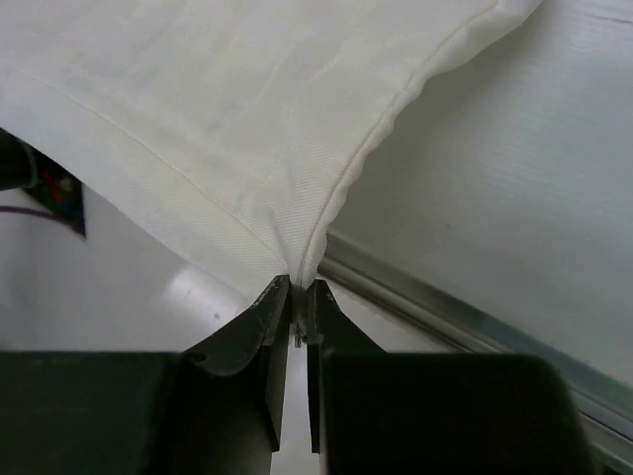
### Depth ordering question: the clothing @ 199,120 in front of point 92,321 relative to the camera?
Yes

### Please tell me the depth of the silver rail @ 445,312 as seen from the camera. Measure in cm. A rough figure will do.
~24 cm

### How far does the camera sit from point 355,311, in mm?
~277 mm

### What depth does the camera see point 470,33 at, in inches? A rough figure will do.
~7 in

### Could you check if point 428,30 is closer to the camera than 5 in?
No

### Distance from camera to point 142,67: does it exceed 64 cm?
No

